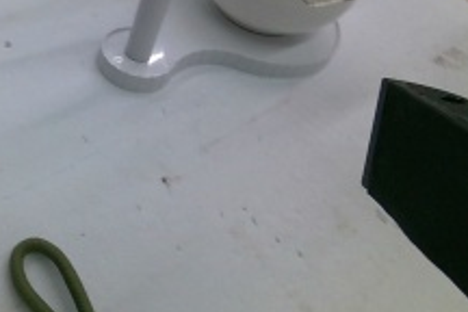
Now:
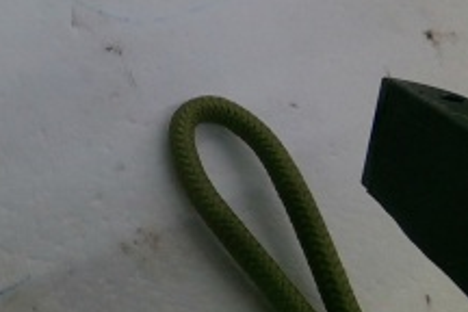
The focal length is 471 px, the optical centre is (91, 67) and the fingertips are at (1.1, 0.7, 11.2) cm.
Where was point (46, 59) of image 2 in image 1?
out of view
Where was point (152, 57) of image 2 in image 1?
[3, 219]
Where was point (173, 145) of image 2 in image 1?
[12, 267]
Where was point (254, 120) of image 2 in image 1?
[53, 247]
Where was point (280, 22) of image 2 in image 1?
[77, 187]
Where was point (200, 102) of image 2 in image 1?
[26, 241]
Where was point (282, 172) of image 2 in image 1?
[68, 274]
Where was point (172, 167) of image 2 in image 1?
[11, 280]
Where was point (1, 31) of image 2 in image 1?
out of view
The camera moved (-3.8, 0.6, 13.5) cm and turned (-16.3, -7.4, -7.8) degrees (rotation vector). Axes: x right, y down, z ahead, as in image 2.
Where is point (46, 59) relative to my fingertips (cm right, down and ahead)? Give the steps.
Same point in image 1: out of view, so can't triangulate
Estimated depth ≈ 13.5 cm
Right of the camera = (x − centre x) × depth ÷ focal length = (46 − 91) × 13.5 ÷ 471 = -1.3 cm
Down from the camera = (y − centre y) × depth ÷ focal length = (59 − 67) × 13.5 ÷ 471 = -0.2 cm
From the fingertips = (right, down, depth) − fingertips = (-1.3, -0.2, 13.5) − (1.1, 0.7, 11.2) = (-2.4, -0.9, 2.3) cm
Between the fingers? no
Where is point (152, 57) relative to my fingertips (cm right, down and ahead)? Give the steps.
Same point in image 1: (3, 219)
Lens distortion: small
Without the rotation = (3, 219) rotated by (16.3, 7.4, 7.8) degrees = (58, 71)
Disparity in x = 58 − 152 = -94 px
Pixels from centre = 58 − 91 = -33 px
Depth = (focal length × move right − pixels from centre × move ahead) ÷ disparity = (471 × (-3.8) − (-33) × 13.5) ÷ (-94) = (-1789.8 − (-445.5)) ÷ (-94) = -1344.3 ÷ (-94) = 14.3 cm
Right of the camera = (x − centre x) × depth ÷ focal length = (152 − 91) × 14.3 ÷ 471 = 1.9 cm
Down from the camera = (y − centre y) × depth ÷ focal length = (57 − 67) × 14.3 ÷ 471 = -0.3 cm
From the fingertips = (right, down, depth) − fingertips = (1.9, -0.3, 14.3) − (1.1, 0.7, 11.2) = (0.8, -1.0, 3.1) cm
Between the fingers? no
